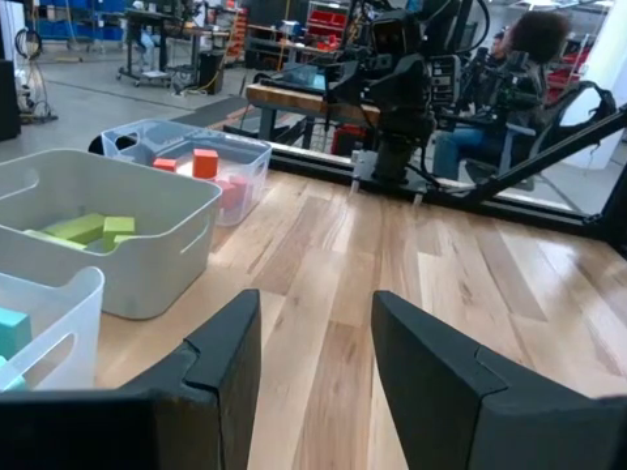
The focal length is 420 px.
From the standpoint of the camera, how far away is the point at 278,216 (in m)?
0.568

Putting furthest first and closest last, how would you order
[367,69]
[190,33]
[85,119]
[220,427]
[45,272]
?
[190,33] → [85,119] → [367,69] → [45,272] → [220,427]

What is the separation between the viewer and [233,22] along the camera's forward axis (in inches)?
191.18

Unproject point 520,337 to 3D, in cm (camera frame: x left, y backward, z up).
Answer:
(-19.6, -41.2, -9.8)

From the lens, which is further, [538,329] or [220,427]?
[538,329]

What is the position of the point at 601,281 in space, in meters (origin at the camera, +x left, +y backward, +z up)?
(-0.368, -0.560, -0.060)

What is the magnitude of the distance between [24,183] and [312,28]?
15.547 ft

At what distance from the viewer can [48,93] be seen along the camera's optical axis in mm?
4315

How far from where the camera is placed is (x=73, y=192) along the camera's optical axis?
0.440m

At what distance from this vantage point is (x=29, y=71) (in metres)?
3.728

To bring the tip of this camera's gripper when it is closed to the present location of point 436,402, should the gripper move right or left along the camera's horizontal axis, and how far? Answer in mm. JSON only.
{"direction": "right", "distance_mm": 17}

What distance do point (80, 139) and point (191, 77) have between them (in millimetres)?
2517

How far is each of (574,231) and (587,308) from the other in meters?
0.263

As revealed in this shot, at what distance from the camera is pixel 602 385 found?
14.53 inches

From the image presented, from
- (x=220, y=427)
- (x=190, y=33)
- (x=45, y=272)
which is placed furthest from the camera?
(x=190, y=33)

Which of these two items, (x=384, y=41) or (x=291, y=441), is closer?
(x=291, y=441)

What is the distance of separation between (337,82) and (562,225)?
43.0 centimetres

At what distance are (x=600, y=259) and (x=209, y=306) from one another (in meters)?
0.570

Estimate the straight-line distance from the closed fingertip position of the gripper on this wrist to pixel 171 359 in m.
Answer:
0.050

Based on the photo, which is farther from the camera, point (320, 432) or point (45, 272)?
point (45, 272)

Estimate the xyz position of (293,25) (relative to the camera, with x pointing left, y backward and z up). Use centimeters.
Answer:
(22.4, -450.3, 223.3)

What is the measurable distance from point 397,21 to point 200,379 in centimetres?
62.1

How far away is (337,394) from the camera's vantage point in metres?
0.302

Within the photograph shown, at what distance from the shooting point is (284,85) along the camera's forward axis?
1.831 meters

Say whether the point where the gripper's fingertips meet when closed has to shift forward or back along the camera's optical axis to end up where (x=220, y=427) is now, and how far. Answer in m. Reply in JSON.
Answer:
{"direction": "back", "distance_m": 0.046}

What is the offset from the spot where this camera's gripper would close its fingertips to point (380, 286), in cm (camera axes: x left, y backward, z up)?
(-6.6, -34.1, -3.4)

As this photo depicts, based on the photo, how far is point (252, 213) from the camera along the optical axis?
0.562m
